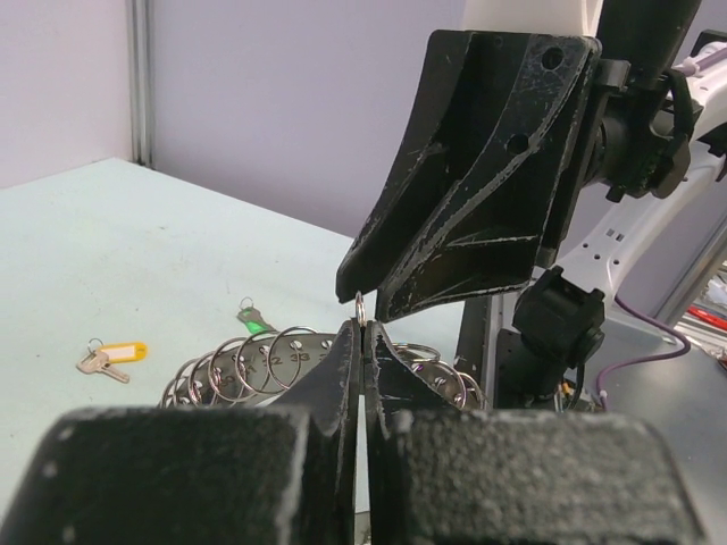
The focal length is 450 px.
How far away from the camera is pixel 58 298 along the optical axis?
1.611ft

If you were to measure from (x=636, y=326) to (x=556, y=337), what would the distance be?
0.381m

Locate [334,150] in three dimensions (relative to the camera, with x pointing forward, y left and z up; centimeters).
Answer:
(80.0, 5.9, 22.6)

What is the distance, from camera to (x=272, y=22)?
0.726 m

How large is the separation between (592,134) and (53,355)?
1.584ft

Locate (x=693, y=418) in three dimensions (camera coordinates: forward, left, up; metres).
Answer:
(0.569, -0.423, -0.185)

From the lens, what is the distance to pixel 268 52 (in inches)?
29.57

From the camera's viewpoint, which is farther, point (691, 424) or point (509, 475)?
point (691, 424)

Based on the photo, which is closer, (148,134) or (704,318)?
(704,318)

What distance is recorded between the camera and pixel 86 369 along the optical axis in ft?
1.374

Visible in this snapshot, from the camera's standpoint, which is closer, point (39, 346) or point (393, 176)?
point (393, 176)

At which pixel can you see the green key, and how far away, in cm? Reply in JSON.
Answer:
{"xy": [256, 321], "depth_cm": 53.4}

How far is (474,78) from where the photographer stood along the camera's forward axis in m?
0.191

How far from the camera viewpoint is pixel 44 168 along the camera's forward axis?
0.693 metres

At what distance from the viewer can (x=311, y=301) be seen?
0.597 metres

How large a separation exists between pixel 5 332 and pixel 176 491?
1.747 ft

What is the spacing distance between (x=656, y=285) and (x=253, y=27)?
0.801 m

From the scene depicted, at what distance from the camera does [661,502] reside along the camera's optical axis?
0.100 feet
